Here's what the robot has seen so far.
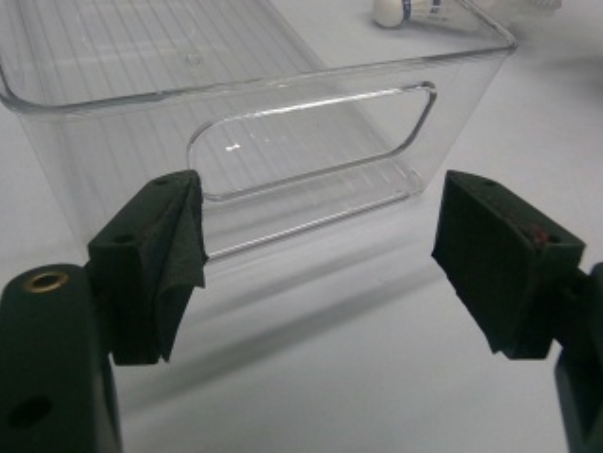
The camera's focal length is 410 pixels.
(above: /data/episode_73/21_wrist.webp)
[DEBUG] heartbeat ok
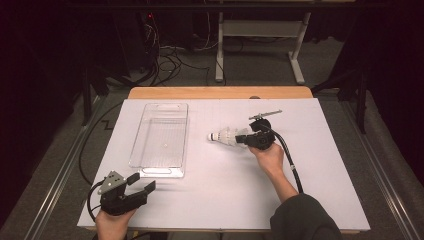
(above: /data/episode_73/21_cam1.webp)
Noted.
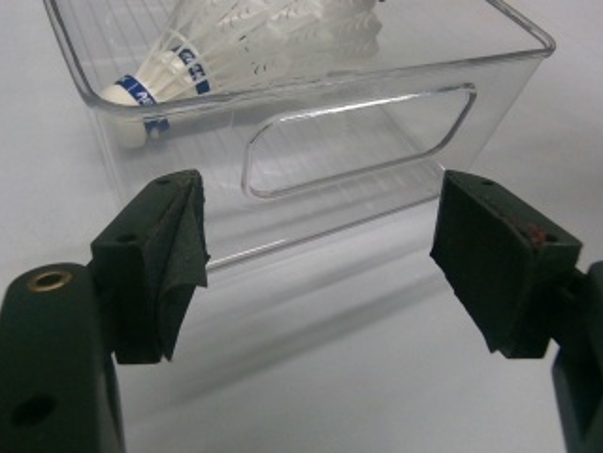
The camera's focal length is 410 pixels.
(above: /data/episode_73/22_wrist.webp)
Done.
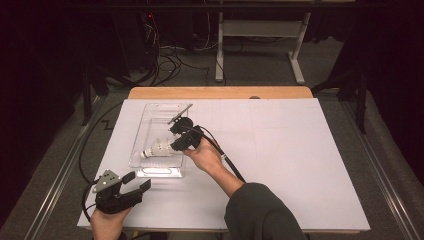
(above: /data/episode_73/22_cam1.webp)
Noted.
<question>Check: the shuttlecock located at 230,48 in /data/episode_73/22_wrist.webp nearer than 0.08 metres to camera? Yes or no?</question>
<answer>no</answer>
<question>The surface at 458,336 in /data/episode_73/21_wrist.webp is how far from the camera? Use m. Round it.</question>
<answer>Close to 0.15 metres.</answer>
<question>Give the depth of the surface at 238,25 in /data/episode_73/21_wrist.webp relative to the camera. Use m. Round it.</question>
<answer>It's 0.26 metres away.</answer>
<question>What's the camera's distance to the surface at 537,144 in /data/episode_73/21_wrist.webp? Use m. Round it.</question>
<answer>About 0.25 metres.</answer>
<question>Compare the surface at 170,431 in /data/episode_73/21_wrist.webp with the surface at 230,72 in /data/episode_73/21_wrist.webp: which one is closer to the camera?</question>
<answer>The surface at 170,431 in /data/episode_73/21_wrist.webp is closest.</answer>
